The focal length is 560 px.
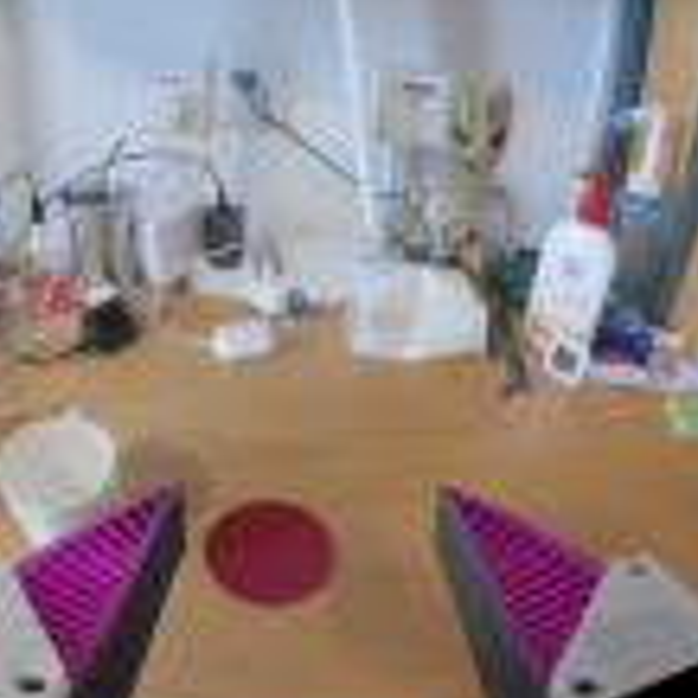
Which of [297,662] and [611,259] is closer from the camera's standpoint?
[297,662]

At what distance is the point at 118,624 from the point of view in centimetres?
9.4

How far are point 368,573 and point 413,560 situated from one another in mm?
33

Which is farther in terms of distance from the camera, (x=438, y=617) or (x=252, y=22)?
(x=252, y=22)

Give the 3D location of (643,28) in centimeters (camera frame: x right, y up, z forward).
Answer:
(37.0, 36.8, 52.5)

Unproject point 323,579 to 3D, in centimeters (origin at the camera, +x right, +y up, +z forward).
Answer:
(-1.4, -15.2, 34.7)

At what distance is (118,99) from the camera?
1.821ft

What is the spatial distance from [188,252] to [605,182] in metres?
0.426

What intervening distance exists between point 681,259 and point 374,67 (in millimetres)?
414

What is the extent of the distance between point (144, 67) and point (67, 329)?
0.304 m

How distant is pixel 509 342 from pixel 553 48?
0.367 metres

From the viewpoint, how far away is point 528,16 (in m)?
0.556

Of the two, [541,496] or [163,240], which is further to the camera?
[163,240]

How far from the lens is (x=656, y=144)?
0.500m

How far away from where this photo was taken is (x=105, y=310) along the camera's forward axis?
1.594ft

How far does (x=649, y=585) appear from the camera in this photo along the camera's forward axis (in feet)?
0.309

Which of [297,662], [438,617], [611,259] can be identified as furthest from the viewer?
[611,259]

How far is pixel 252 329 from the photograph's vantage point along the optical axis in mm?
529

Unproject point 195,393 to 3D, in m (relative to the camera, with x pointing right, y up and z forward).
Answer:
(-0.134, -0.041, 0.481)

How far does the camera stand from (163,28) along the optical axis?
1.692ft

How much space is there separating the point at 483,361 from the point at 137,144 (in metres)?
0.455

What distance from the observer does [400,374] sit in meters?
0.525

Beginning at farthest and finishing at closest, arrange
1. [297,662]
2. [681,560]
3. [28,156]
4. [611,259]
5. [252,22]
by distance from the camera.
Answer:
[28,156] > [252,22] > [611,259] > [681,560] > [297,662]
